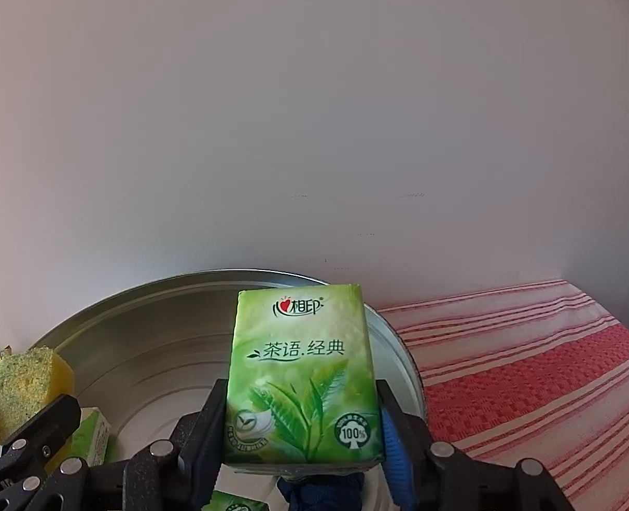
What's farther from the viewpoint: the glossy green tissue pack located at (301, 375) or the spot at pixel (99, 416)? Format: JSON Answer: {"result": "spot at pixel (99, 416)"}
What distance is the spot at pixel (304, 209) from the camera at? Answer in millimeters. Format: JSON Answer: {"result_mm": 270}
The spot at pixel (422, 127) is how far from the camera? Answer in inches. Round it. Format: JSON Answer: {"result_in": 10}
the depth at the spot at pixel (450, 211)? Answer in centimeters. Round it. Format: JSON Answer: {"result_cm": 29}
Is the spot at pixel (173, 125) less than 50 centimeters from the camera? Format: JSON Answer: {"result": true}
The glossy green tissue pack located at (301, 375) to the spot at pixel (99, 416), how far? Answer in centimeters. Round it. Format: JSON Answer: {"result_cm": 16}
